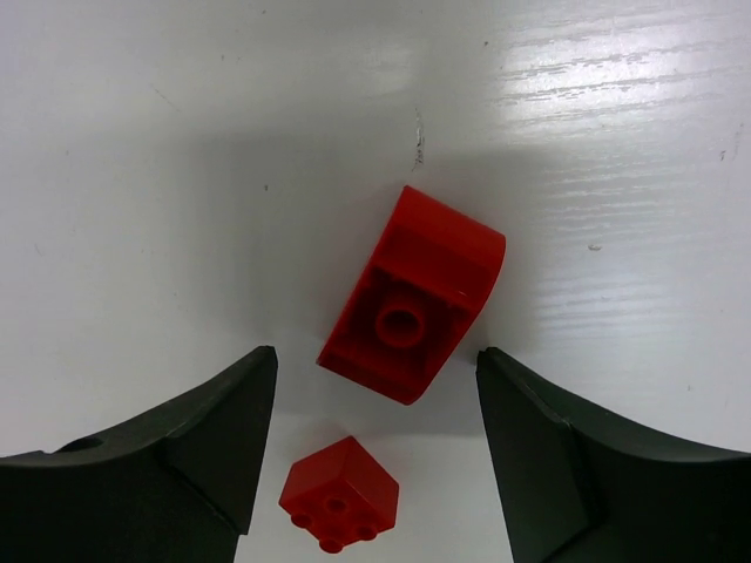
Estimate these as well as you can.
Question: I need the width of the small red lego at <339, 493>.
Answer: roughly 39 mm

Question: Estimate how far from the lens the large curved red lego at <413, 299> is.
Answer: roughly 125 mm

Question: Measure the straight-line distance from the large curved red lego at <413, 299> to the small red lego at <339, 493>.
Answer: roughly 80 mm

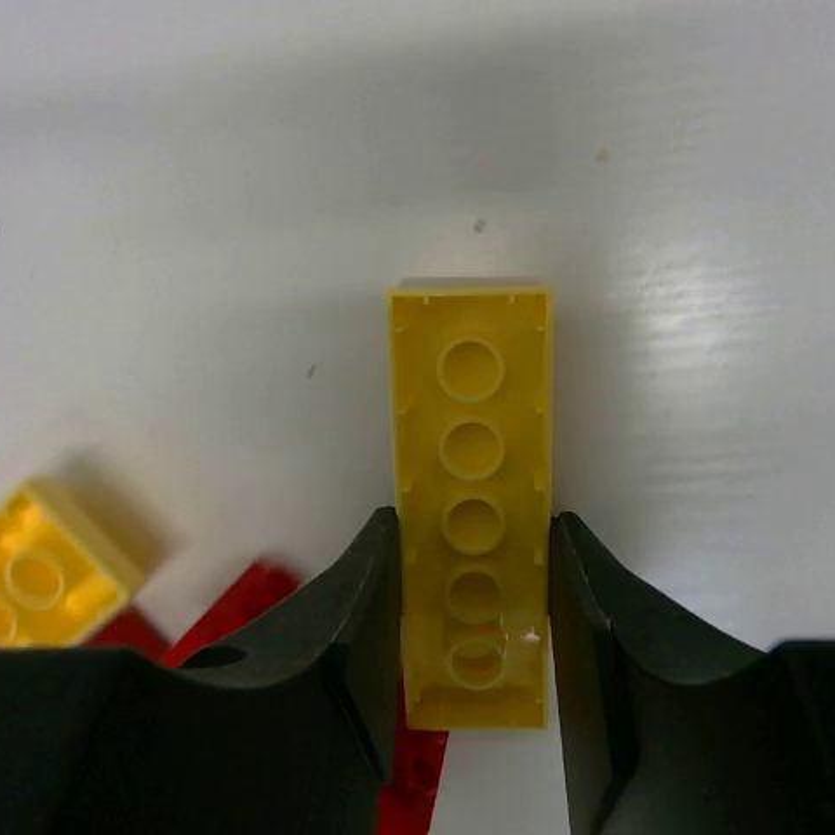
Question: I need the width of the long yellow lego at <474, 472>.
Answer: roughly 30 mm

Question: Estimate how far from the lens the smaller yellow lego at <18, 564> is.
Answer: roughly 139 mm

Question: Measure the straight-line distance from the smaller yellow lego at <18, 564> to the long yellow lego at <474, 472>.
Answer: roughly 96 mm

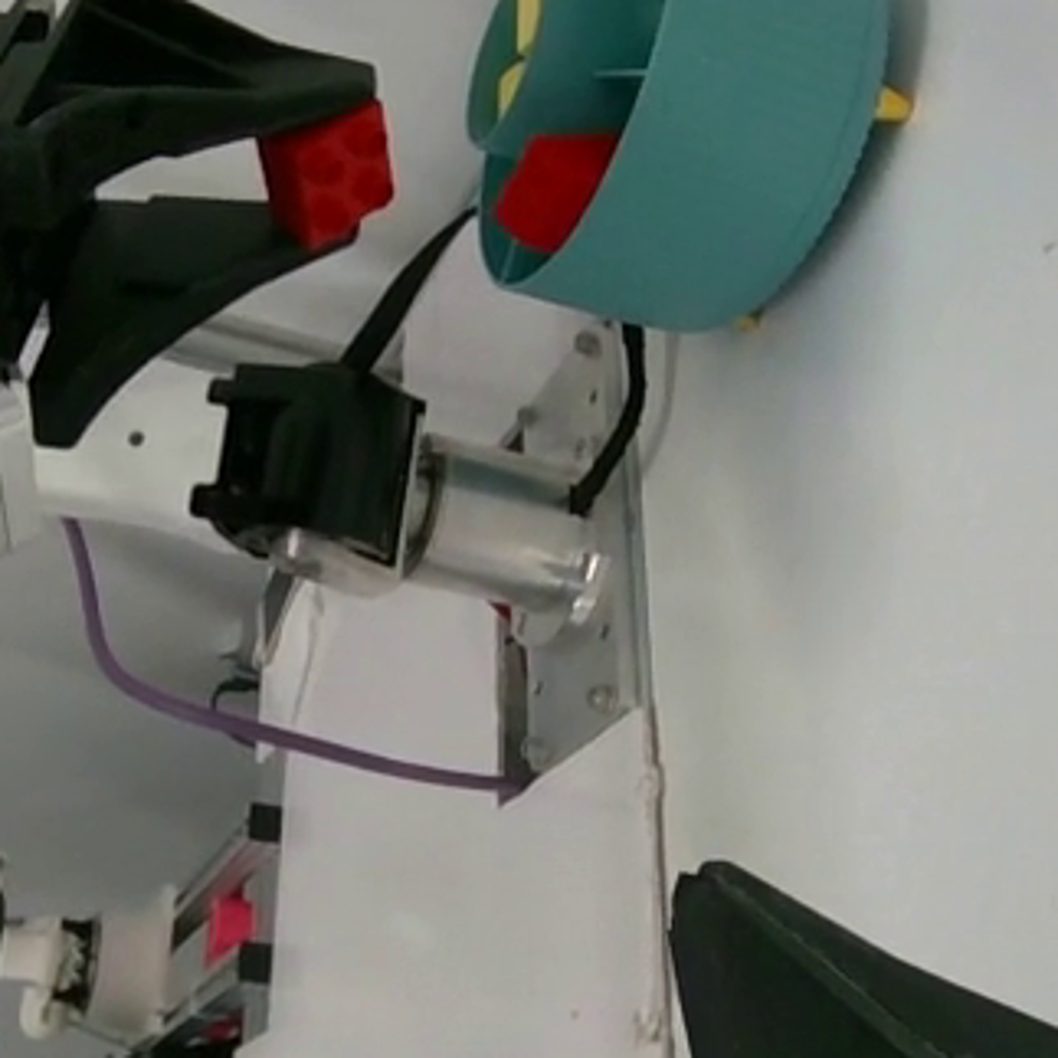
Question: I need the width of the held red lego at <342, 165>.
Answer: roughly 35 mm

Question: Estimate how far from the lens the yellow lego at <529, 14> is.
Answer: roughly 418 mm

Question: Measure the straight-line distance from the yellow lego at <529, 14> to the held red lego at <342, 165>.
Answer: roughly 118 mm

